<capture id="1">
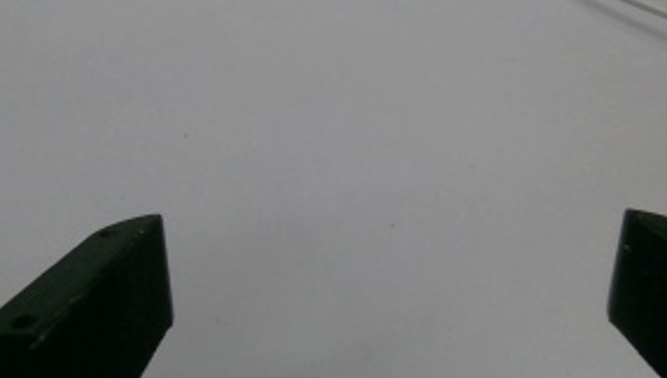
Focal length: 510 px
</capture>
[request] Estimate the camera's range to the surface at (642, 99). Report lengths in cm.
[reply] 33.7
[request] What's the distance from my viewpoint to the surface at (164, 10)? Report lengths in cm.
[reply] 35.6
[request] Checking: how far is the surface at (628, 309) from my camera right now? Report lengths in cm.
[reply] 9.0
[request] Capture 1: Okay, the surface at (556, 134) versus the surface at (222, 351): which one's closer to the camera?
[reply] surface at (222, 351)
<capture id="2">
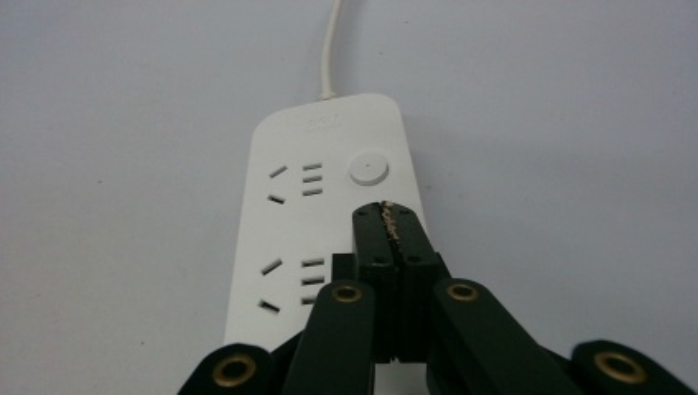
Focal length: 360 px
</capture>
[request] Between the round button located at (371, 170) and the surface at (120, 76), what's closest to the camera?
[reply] round button located at (371, 170)
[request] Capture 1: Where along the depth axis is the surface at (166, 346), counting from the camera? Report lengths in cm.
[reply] 17.4
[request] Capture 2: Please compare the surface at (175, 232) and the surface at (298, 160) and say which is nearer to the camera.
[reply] surface at (298, 160)
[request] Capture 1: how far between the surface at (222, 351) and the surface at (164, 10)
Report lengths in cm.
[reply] 26.7
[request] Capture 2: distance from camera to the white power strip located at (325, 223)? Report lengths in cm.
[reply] 12.8
